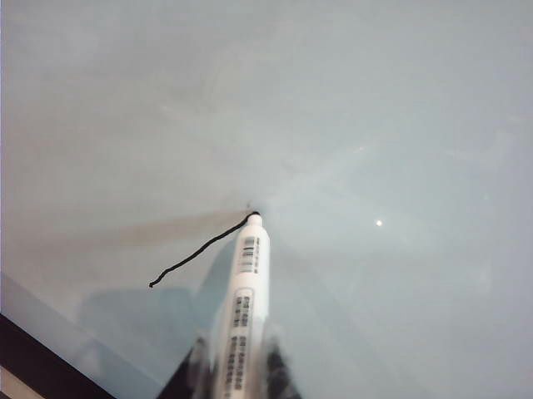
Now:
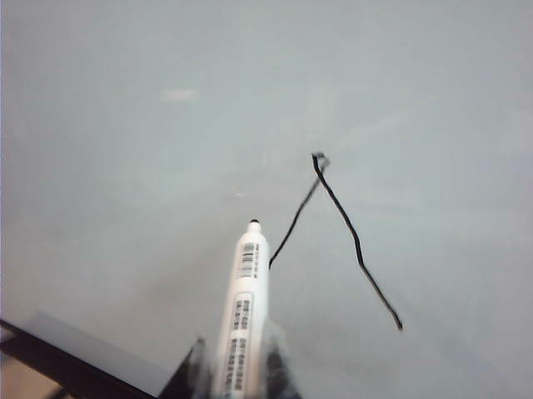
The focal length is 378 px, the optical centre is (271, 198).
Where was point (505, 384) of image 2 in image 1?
out of view
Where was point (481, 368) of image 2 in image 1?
out of view
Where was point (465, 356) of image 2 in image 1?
out of view
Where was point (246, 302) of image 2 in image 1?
moved
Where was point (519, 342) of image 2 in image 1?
out of view
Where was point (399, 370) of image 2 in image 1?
out of view
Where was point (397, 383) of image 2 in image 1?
out of view
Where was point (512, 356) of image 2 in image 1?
out of view
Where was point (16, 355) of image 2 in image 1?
out of view
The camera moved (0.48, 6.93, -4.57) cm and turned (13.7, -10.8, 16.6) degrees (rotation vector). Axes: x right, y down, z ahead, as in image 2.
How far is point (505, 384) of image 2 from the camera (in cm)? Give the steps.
Same point in image 1: out of view, so can't triangulate
Depth by eye ≈ 23.6 cm
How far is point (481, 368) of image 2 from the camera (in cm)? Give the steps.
Same point in image 1: out of view, so can't triangulate
Depth by eye ≈ 24.2 cm
